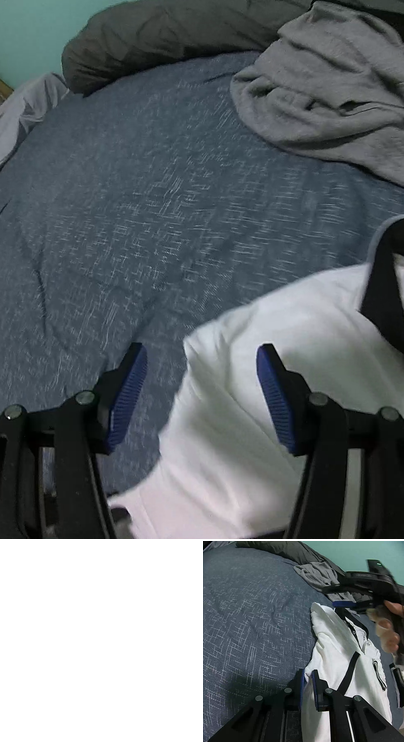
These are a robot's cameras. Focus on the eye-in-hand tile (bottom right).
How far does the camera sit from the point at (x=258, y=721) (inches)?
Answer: Around 1.6 in.
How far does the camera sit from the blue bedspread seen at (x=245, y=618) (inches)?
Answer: Around 4.7 in.
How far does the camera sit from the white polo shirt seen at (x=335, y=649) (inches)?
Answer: Around 6.9 in.
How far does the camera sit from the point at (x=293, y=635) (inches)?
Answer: Around 6.1 in.
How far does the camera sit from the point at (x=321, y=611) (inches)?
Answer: Around 8.7 in.
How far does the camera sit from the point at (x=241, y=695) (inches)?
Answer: Around 2.9 in.
